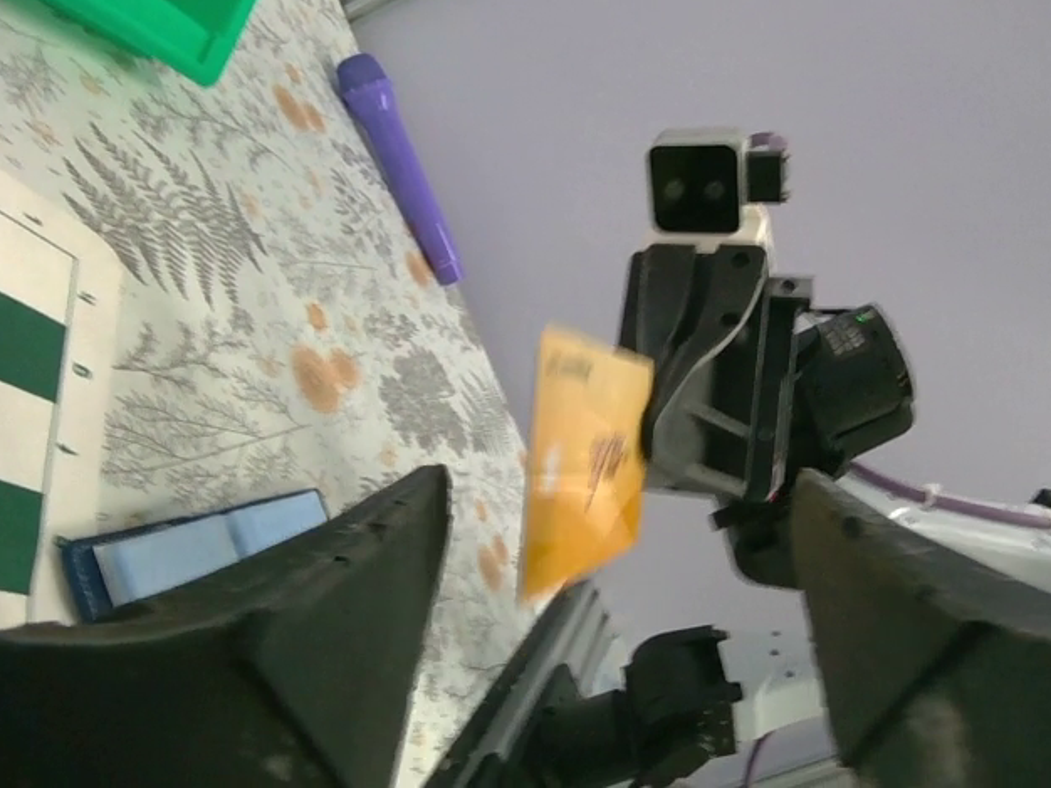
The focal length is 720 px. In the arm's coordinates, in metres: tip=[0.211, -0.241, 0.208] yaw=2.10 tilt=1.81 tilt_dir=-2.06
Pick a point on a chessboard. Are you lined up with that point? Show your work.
Chessboard: at (15, 274)
Where the gripper would land if it went straight down: (543, 513)
Offset right in the picture ≈ -0.121 m
Offset up in the picture ≈ 0.133 m
Picture right, in the arm's axes = (cos(yaw), sin(yaw)) = (cos(2.10), sin(2.10)) = (-0.505, 0.863)
Picture up, in the arm's axes = (-sin(yaw), cos(yaw)) = (-0.863, -0.505)
Move = offset right * picture right + offset up * picture up = -0.121 * (-0.505, 0.863) + 0.133 * (-0.863, -0.505) = (-0.054, -0.172) m
New position = tip + move = (0.211, -0.241) + (-0.054, -0.172) = (0.157, -0.413) m
Distance to move = sqrt((-0.054)^2 + (-0.172)^2) = 0.180 m
Lined up (within 0.02 m)? 0.180 >= 0.02, so no
